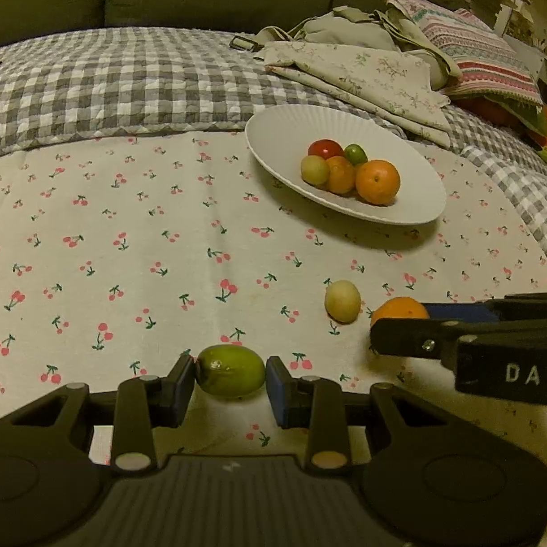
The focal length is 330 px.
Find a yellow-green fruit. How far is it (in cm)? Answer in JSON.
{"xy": [226, 371], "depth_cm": 14.6}
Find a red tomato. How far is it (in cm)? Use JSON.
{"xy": [325, 148], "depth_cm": 30.2}
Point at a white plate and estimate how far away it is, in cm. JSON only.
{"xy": [280, 134], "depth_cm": 31.9}
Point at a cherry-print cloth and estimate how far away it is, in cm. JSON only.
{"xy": [27, 273], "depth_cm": 21.3}
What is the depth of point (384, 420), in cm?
7.3
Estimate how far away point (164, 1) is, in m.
0.561
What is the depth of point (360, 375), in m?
0.191
